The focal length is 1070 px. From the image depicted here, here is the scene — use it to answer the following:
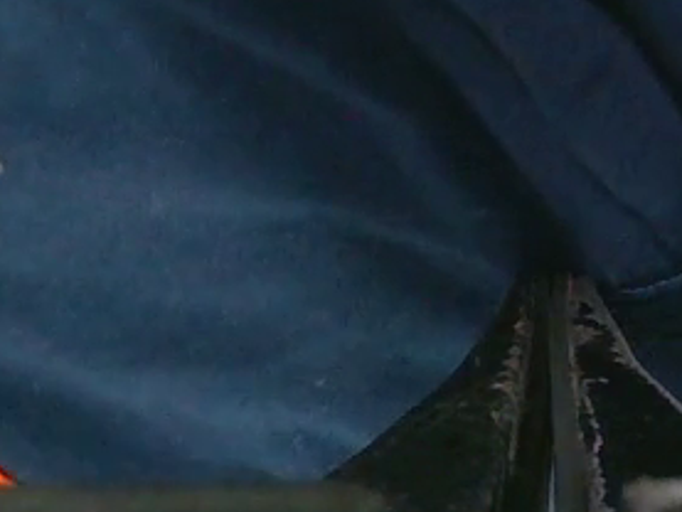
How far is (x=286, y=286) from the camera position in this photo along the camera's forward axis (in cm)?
16.3

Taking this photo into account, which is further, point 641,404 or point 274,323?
point 274,323

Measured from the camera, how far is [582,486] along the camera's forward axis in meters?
0.080

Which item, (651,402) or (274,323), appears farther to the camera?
(274,323)

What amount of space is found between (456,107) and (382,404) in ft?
0.178

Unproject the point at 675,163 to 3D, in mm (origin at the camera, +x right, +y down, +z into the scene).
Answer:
(41, -11, 125)

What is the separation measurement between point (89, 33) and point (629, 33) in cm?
7.1

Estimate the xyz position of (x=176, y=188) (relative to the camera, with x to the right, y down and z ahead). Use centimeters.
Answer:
(-2.2, -1.0, 15.7)

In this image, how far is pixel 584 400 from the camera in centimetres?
9.6

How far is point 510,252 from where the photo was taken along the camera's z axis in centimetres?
14.5

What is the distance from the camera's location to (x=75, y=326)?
0.595 ft

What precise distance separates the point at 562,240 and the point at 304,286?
41 mm

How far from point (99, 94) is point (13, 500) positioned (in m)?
0.120

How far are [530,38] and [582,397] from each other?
1.88 inches

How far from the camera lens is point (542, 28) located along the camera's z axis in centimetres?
12.3

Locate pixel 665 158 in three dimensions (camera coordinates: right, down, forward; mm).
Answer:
(40, -12, 125)

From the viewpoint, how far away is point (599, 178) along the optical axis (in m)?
0.130

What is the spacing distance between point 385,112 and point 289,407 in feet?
0.192

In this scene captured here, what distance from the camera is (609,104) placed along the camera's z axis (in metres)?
0.125

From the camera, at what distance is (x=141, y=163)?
156 millimetres
